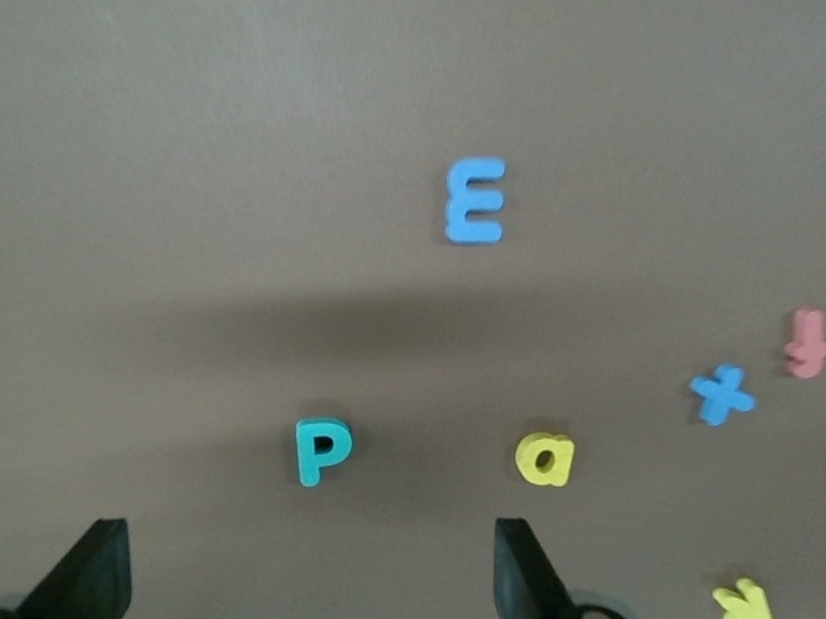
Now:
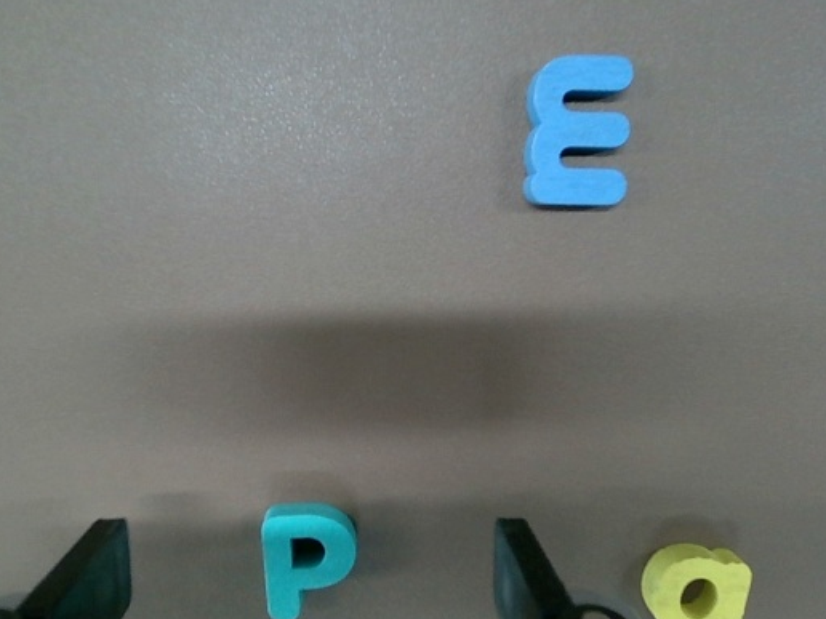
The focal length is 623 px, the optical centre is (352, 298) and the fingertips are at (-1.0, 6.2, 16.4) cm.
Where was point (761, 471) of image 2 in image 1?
[581, 389]
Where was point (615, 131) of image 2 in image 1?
[496, 201]
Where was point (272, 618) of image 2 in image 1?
[303, 484]
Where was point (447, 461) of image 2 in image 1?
[405, 388]
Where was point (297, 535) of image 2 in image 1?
[317, 434]
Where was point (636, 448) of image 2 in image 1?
[512, 378]
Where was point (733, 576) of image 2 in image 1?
[564, 448]
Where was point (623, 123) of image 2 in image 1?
[500, 196]
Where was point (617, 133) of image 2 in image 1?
[496, 202]
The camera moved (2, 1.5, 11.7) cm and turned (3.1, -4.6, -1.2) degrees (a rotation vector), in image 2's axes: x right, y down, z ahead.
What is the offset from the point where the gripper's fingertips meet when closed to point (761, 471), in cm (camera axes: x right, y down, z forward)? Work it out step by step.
In image 1: (581, 389)
Lens distortion: small
Corrected for the turn = (581, 389) rotated by (-3.1, 4.6, 1.2) degrees = (640, 433)
Disparity in x = 640 - 761 = -121 px
Pixels from centre = 640 - 352 = 288 px
Depth = (focal length × move right - pixels from centre × move ahead) / disparity = (623 × 2 - 288 × 11.7) / (-121) = (1246 - 3369.6) / (-121) = -2123.6 / (-121) = 17.6 cm
Right of the camera = (x - centre x) × depth / focal length = (761 - 352) × 17.6 / 623 = 11.6 cm
Down from the camera = (y - centre y) × depth / focal length = (471 - 298) × 17.6 / 623 = 4.9 cm
Offset = (right, down, depth) - fingertips = (11.6, 4.9, 17.6) - (-1.0, 6.2, 16.4) = (12.6, -1.3, 1.2) cm
Between the fingers? no
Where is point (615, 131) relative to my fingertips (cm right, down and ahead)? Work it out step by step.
In image 1: (496, 201)
Lens distortion: small
Corrected for the turn = (496, 201) rotated by (-3.1, 4.6, 1.2) degrees = (550, 237)
Disparity in y = 237 - 131 = 106 px
Pixels from centre = 237 - 298 = -61 px
Depth = (focal length × move down - pixels from centre × move ahead) / disparity = (623 × 1.5 - (-61) × 11.7) / 106 = (934.5 - (-713.7)) / 106 = 1648.2 / 106 = 15.5 cm
Right of the camera = (x - centre x) × depth / focal length = (615 - 352) × 15.5 / 623 = 6.5 cm
Down from the camera = (y - centre y) × depth / focal length = (131 - 298) × 15.5 / 623 = -4.2 cm
Offset = (right, down, depth) - fingertips = (6.5, -4.2, 15.5) - (-1.0, 6.2, 16.4) = (7.5, -10.4, -0.9) cm
Between the fingers? no
